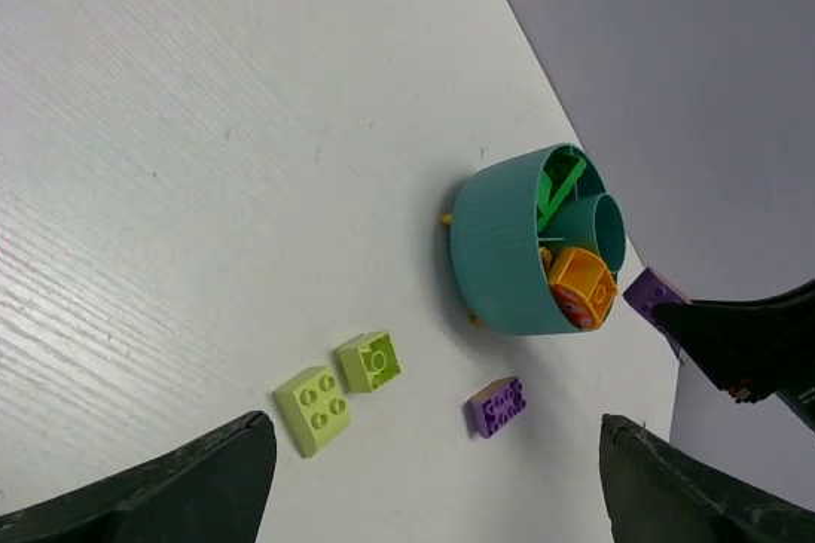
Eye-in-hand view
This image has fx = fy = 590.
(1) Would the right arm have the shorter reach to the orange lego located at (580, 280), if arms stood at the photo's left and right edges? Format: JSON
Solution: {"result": "yes"}
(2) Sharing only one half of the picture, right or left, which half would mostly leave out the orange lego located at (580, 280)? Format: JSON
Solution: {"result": "left"}
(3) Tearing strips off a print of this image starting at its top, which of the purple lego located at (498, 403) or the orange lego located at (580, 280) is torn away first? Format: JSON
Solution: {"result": "the orange lego"}
